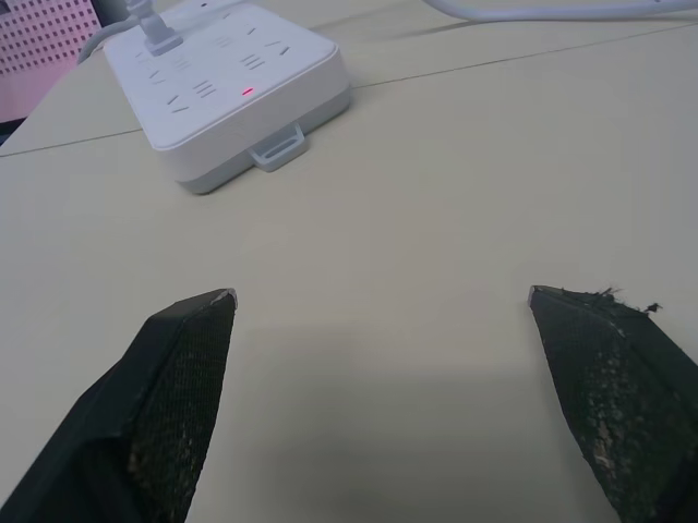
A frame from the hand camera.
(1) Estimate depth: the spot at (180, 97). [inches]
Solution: around 7.5 inches
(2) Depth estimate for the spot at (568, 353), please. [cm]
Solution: around 8.2 centimeters
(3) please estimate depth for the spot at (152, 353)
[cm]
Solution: around 6.6 centimeters
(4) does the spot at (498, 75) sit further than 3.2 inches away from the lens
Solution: yes
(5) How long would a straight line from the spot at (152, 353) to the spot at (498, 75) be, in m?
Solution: around 0.179 meters
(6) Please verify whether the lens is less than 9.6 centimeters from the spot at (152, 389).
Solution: yes
